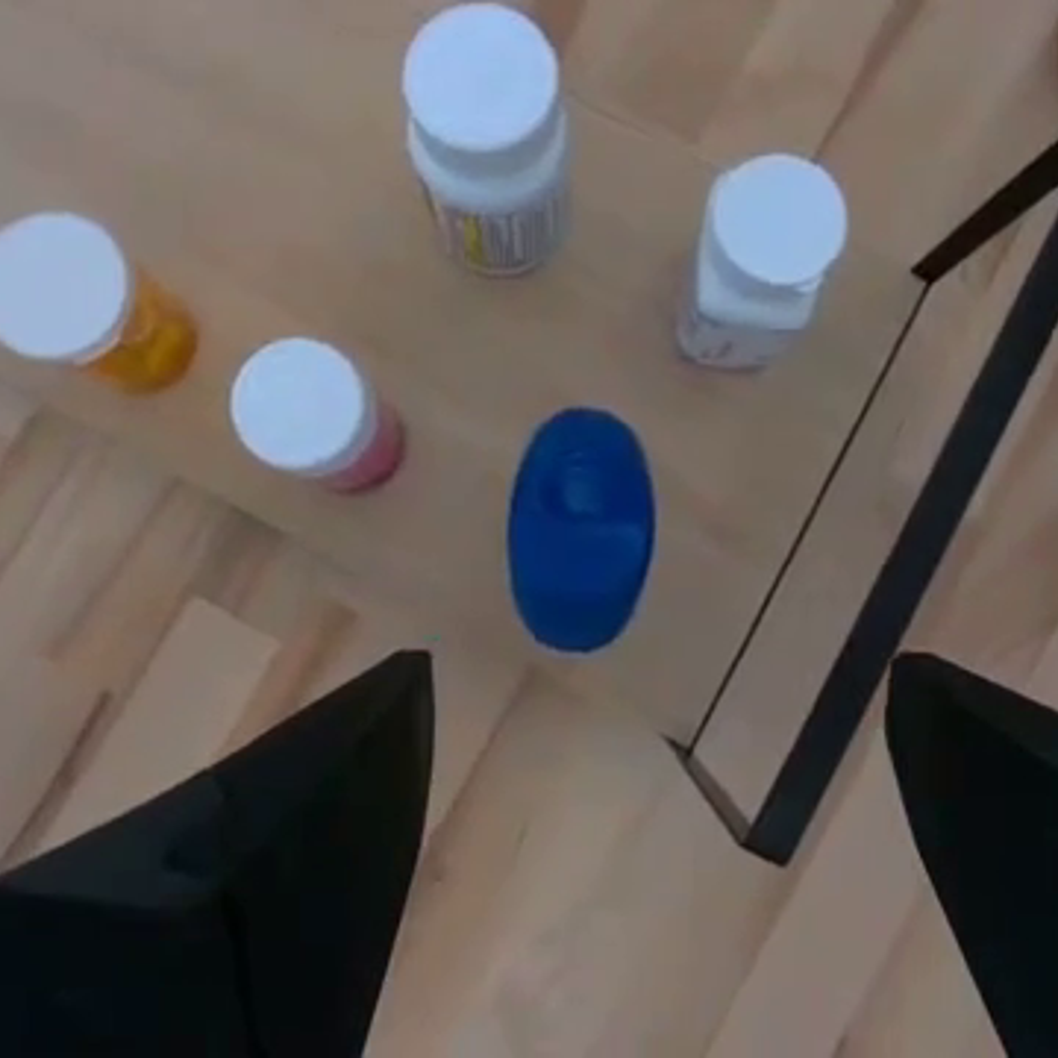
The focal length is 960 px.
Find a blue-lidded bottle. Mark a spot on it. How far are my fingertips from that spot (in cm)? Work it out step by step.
Where the fingertips would meet: at (677, 704), depth ≈ 11.0 cm
Blue-lidded bottle: at (583, 527), depth ≈ 25.6 cm
Forward = object depth - fingertip depth = 25.6 - 11.0 = 14.6 cm
Right of the fingertips ≈ -1.2 cm
Down from the fingertips ≈ -2.2 cm
Distance = √(forward² + right² + down²) = √(14.6² + (-1.2)² + (-2.2)²) = 14.8 cm
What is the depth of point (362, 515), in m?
0.347
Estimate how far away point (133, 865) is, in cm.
5.9
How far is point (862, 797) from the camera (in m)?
0.392
